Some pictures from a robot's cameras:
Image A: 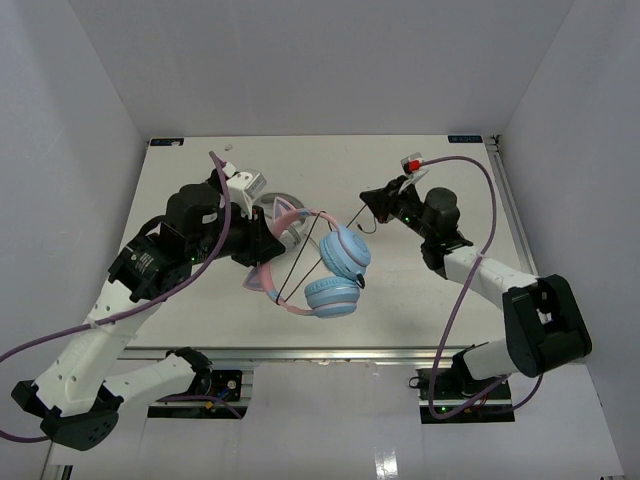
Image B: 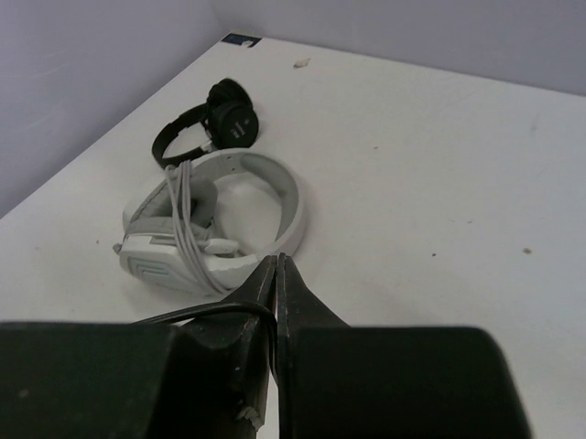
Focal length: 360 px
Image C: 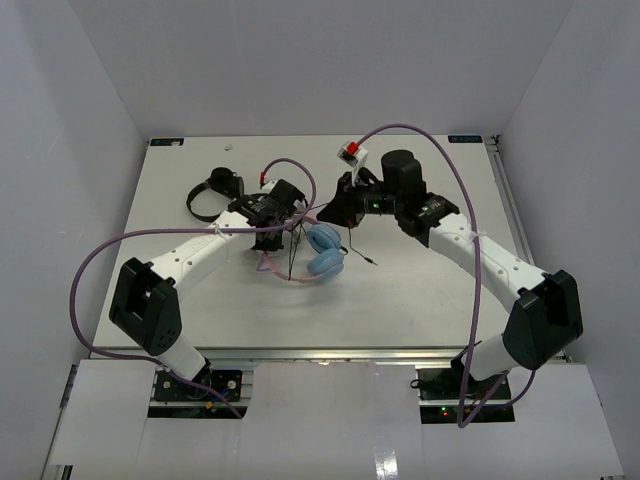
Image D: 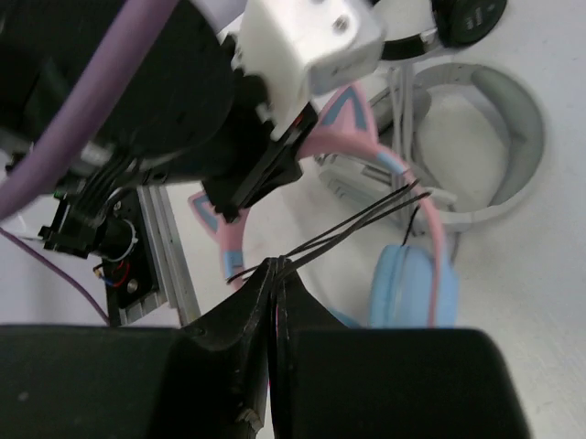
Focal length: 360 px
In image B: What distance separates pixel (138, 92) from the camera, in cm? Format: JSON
{"result_cm": 73.6}
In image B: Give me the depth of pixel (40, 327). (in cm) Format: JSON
{"result_cm": 3.3}
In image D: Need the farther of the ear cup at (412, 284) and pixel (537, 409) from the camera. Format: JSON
{"result": "pixel (537, 409)"}
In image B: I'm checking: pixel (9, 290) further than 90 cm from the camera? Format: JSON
{"result": false}
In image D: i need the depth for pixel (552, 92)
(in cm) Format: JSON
{"result_cm": 35.7}
